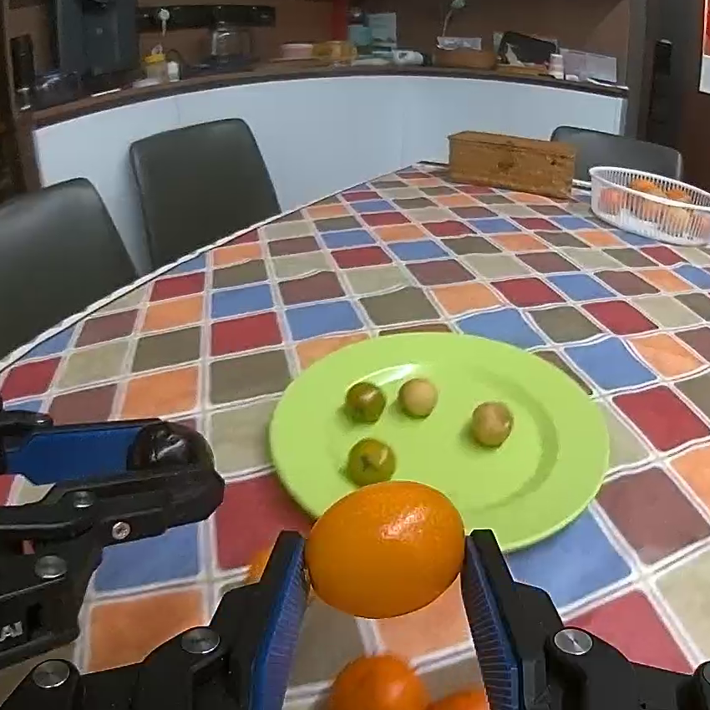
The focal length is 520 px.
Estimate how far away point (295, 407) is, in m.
0.348
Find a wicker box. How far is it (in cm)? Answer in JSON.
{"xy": [491, 159], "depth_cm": 92.4}
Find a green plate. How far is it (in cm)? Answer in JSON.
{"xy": [528, 487], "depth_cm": 30.0}
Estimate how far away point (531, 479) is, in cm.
30.6
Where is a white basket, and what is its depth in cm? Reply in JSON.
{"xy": [639, 212], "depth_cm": 75.1}
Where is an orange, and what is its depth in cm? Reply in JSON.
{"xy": [384, 551], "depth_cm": 11.0}
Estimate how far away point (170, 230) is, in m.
1.036
